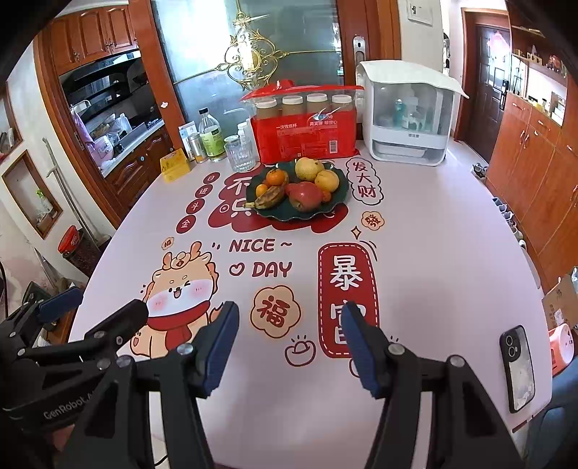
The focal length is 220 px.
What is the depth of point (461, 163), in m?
0.546
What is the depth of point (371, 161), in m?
0.575
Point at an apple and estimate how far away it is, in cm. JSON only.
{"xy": [305, 196], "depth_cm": 41.9}
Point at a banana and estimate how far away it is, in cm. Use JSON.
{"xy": [269, 197], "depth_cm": 45.9}
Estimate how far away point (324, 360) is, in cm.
27.9
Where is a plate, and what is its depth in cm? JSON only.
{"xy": [343, 195], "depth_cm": 45.5}
